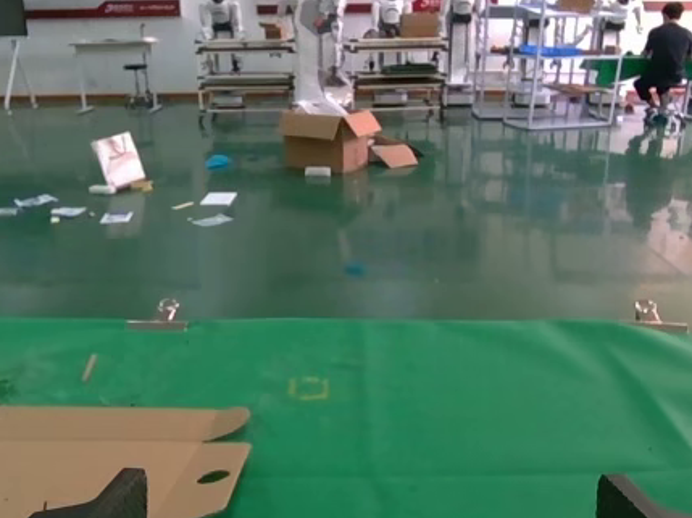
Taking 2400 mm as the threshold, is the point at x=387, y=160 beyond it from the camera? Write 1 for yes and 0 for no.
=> 1
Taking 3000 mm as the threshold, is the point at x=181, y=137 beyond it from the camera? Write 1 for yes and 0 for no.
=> 1
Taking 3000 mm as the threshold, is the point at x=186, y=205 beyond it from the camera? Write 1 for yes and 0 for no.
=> 1
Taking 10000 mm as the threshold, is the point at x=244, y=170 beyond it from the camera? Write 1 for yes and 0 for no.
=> 0
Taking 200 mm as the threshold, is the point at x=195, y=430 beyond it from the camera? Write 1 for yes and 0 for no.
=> 1
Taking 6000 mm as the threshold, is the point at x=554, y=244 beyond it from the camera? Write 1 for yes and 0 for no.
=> 0
